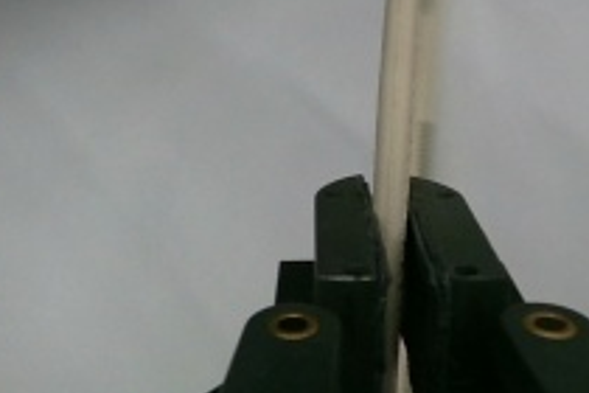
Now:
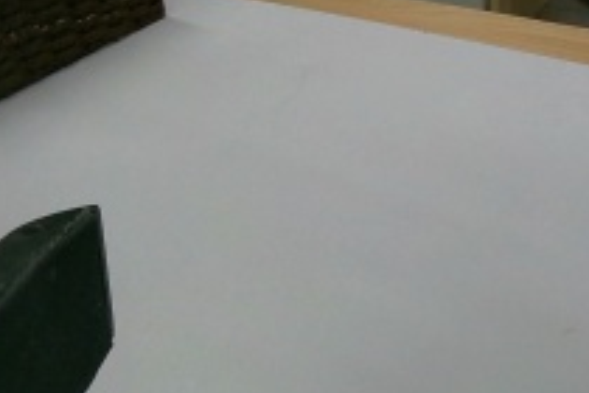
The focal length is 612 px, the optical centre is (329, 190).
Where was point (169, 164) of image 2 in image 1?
[450, 49]
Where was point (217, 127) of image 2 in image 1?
[510, 9]
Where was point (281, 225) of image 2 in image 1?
out of view
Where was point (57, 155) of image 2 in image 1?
out of view
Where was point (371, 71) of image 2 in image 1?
out of view
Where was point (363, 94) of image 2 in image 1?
out of view
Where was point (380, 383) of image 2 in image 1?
out of view
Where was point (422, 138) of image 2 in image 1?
out of view
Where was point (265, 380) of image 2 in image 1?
out of view
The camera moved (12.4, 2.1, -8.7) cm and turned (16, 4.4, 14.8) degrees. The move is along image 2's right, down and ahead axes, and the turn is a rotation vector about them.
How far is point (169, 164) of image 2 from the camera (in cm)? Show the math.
In image 1: (450, 49)
Lens distortion: small
With the camera's turn undone = (450, 49) rotated by (-16, -4.4, -14.8) degrees = (382, 202)
Parallax in x = 382 − 169 = 213 px
Pixels from centre = 382 − 329 = 53 px
Depth = (focal length × move right − pixels from centre × move ahead) / parallax = (612 × 12.4 − 53 × (-8.7)) / 213 = (7588.8 − (-461.1)) / 213 = 8049.9 / 213 = 37.8 cm
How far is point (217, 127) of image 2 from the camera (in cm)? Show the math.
In image 1: (510, 9)
Lens distortion: small
With the camera's turn undone = (510, 9) rotated by (-16, -4.4, -14.8) degrees = (425, 153)
Parallax in x = 425 − 217 = 208 px
Pixels from centre = 425 − 329 = 96 px
Depth = (focal length × move right − pixels from centre × move ahead) / parallax = (612 × 12.4 − 96 × (-8.7)) / 208 = (7588.8 − (-835.2)) / 208 = 8424 / 208 = 40.5 cm
